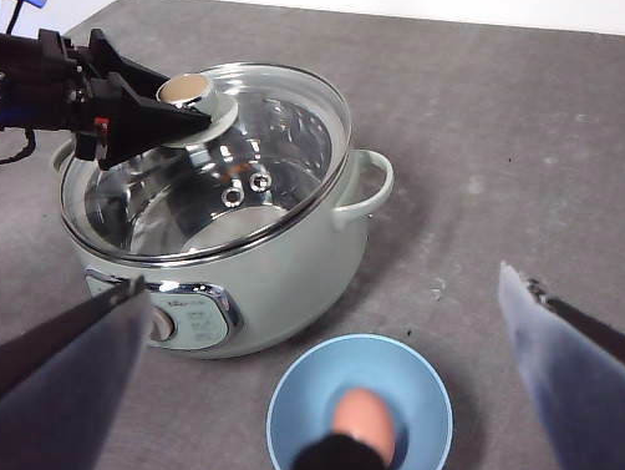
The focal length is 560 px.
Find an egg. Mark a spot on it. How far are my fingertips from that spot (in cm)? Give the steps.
Where the fingertips would meet: pixel (329, 290), depth ≈ 13.4 cm
Egg: pixel (364, 419), depth ≈ 37.6 cm
Ahead = object depth − fingertip depth = 37.6 − 13.4 = 24.2 cm
Right of the fingertips ≈ 2.3 cm
Down from the fingertips ≈ 13.3 cm
Total distance = √(ahead² + right² + down²) = √(24.2² + 2.3² + 13.3²) = 27.7 cm
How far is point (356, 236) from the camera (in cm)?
46.1
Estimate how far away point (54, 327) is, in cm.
9.9
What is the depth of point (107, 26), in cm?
98.2
